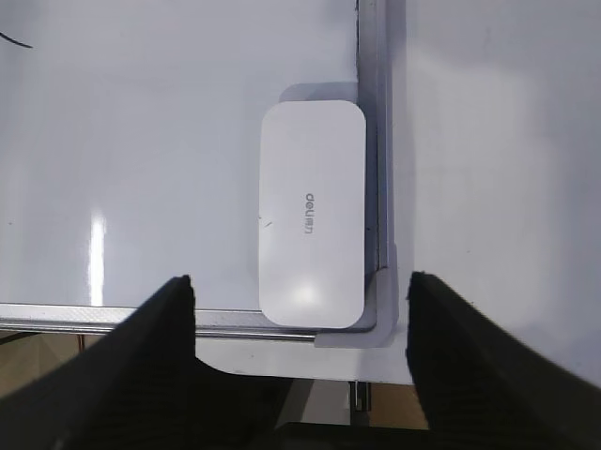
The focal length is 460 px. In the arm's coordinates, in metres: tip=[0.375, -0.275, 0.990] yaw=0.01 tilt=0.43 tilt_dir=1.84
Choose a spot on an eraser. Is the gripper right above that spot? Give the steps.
Eraser: at (312, 214)
Where the gripper would land: (322, 249)
Offset right in the picture ≈ -0.006 m
Offset up in the picture ≈ 0.020 m
Picture right, in the arm's axes = (cos(yaw), sin(yaw)) = (cos(0.01), sin(0.01)) = (1.000, 0.010)
Picture up, in the arm's axes = (-sin(yaw), cos(yaw)) = (-0.010, 1.000)
Move = offset right × picture right + offset up × picture up = -0.006 × (1.000, 0.010) + 0.020 × (-0.010, 1.000) = (-0.006, 0.020) m
New position = tip + move = (0.375, -0.275) + (-0.006, 0.020) = (0.369, -0.255) m
Distance to move = √((-0.006)² + 0.020²) = 0.021 m
Lined up (within 0.02 m)? 0.021 ≥ 0.02, so no
